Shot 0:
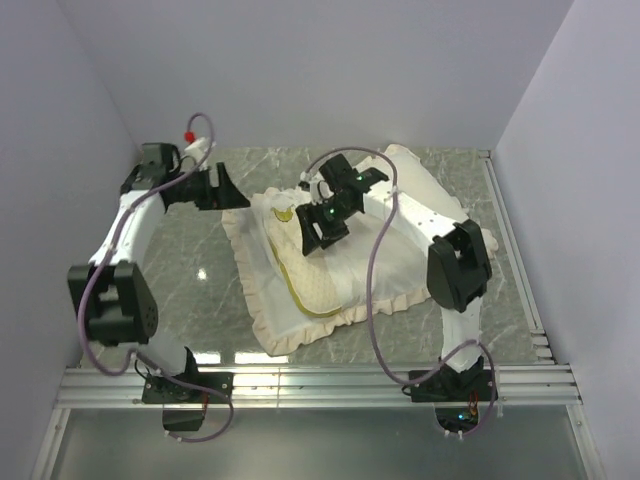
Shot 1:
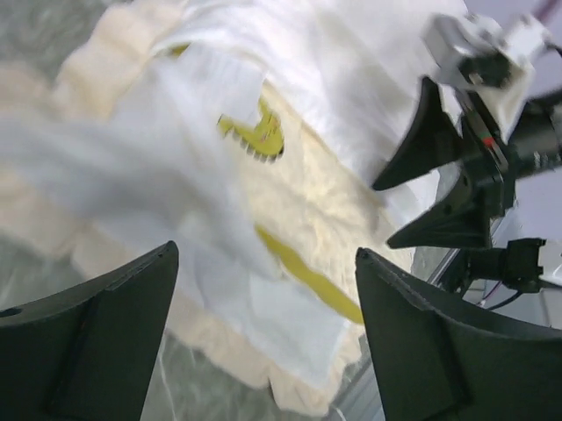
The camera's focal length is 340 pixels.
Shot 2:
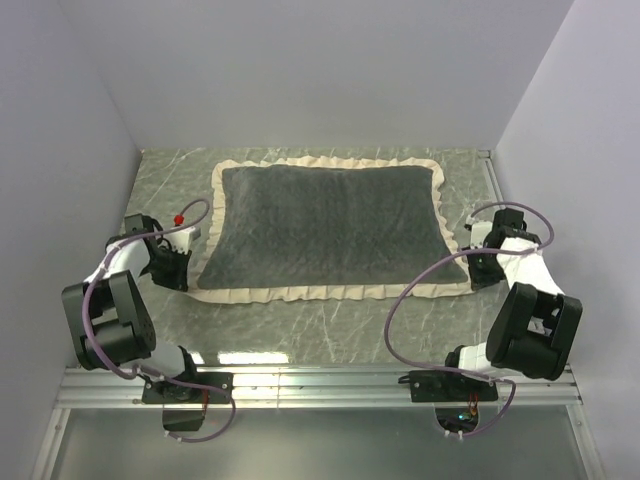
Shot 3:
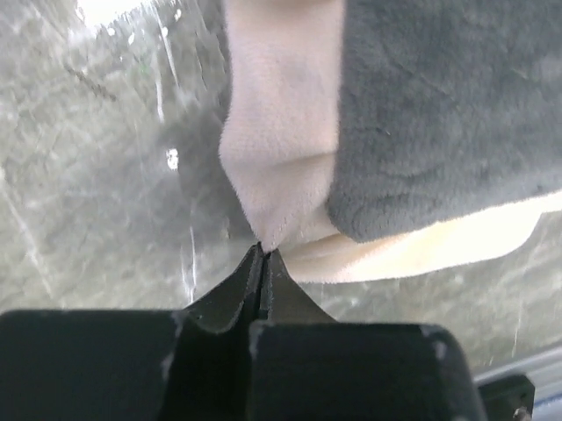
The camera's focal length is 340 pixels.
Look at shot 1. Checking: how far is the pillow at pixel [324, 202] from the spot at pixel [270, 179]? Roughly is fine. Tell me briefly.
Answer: They're about 67 millimetres apart.
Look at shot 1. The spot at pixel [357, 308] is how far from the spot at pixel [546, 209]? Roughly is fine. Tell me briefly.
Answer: About 721 millimetres apart.
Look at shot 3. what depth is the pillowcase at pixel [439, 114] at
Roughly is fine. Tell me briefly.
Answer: That's 132 millimetres.
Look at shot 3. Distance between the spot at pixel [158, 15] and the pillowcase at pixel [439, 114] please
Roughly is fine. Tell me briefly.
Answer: Approximately 108 millimetres.
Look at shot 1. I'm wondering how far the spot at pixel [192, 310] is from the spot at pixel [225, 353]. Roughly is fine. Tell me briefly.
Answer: Just about 63 millimetres.
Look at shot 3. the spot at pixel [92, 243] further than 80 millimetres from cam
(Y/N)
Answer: Y
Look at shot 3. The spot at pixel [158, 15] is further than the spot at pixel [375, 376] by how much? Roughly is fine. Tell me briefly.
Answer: 85 millimetres more distance.
